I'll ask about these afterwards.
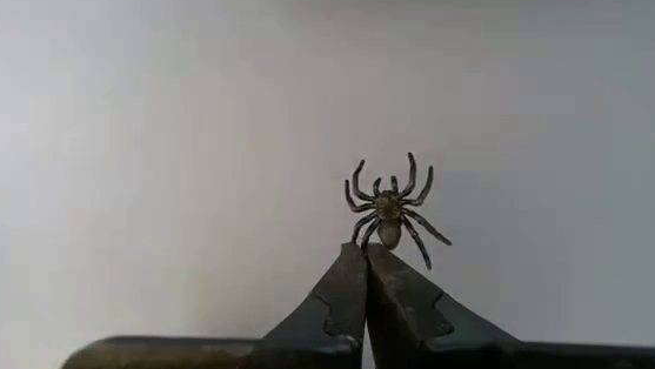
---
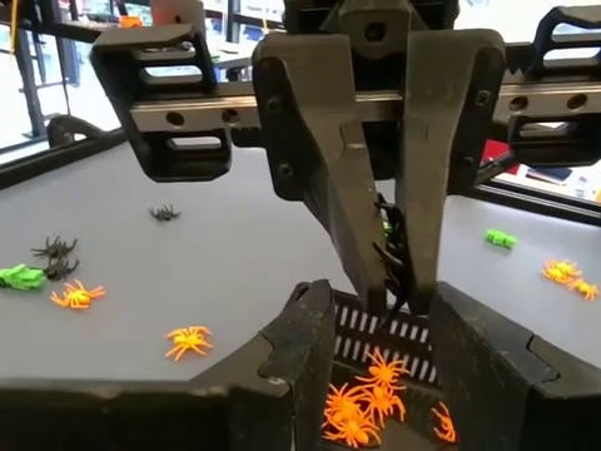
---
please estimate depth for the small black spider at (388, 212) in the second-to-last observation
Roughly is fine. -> Relative to the camera, the small black spider at (388, 212) in the second-to-last observation sits at a depth of 5in.
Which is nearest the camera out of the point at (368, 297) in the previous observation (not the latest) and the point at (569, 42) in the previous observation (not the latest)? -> Of the two, the point at (368, 297) in the previous observation (not the latest) and the point at (569, 42) in the previous observation (not the latest), the one nearest the camera is the point at (368, 297) in the previous observation (not the latest).
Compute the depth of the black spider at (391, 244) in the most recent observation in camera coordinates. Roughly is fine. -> The distance between the lens and the black spider at (391, 244) in the most recent observation is 4in.
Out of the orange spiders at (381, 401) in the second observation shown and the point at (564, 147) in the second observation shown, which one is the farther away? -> Measured from the camera, the farther of the orange spiders at (381, 401) in the second observation shown and the point at (564, 147) in the second observation shown is the orange spiders at (381, 401) in the second observation shown.
